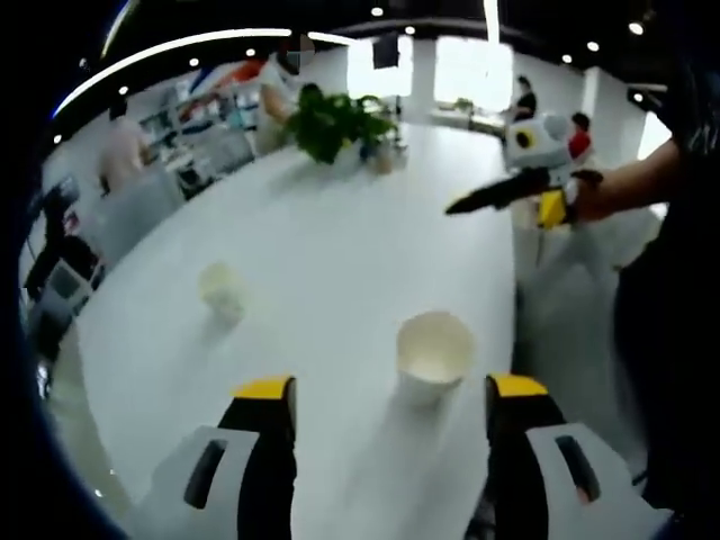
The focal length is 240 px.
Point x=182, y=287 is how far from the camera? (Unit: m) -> Roughly 0.390 metres.
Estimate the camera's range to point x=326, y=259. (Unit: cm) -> Roughly 44.5 centimetres.
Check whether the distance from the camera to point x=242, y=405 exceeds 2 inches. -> Yes.
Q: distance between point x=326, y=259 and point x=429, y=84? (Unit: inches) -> Roughly 210.5 inches.
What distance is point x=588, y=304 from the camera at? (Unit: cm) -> Roughly 24.2 centimetres.
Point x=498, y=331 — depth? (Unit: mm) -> Roughly 328 millimetres.
